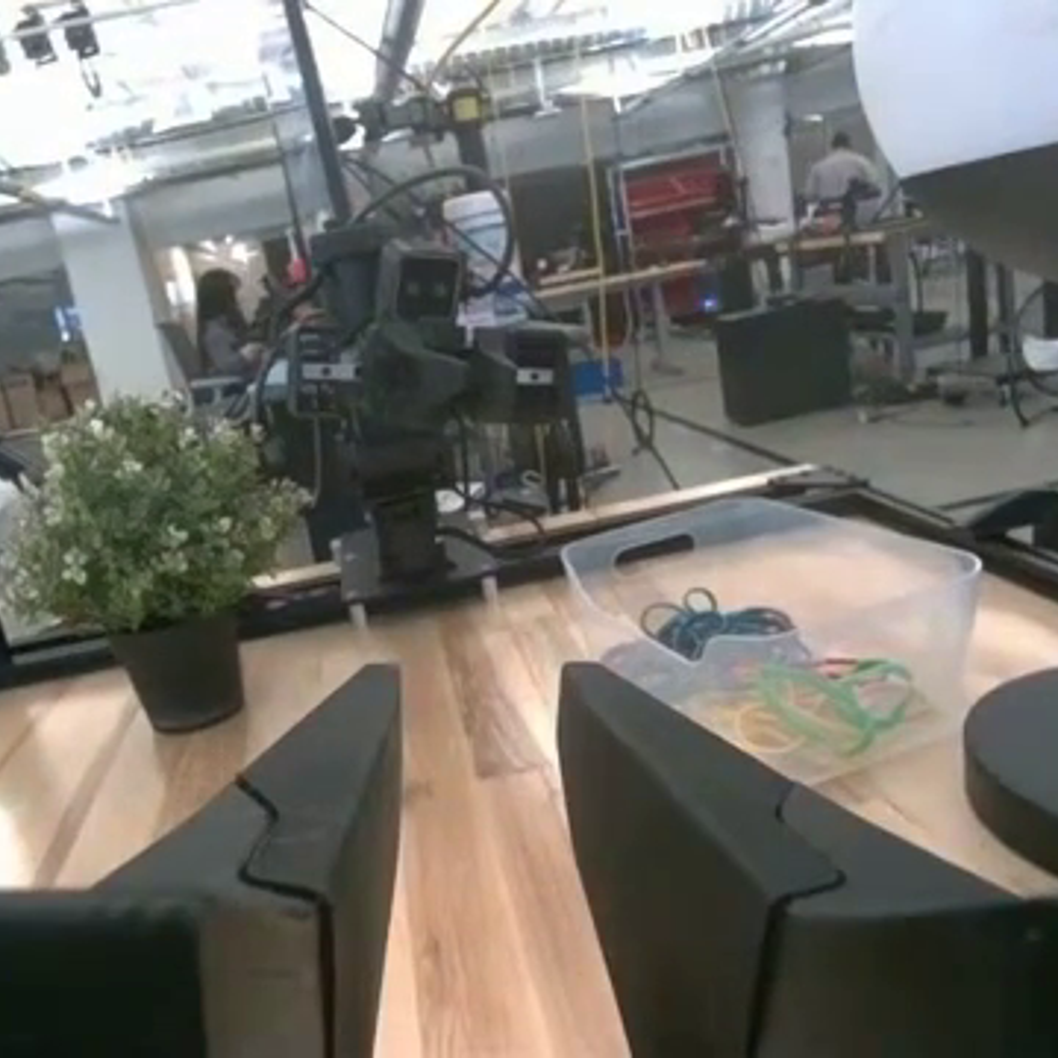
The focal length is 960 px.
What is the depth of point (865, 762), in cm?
44.1
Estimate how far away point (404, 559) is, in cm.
77.2
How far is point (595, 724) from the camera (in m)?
0.09
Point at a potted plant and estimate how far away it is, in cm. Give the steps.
Pixel: (157, 512)
Endpoints: (21, 515), (244, 589)
Size in the image = √((244 - 21)² + (589 - 515)²) = 235 px
Real size ≈ 13.5 cm
Distance = focal length · real size / size in the image = 960 · 13.5 / 235 = 55.1 cm
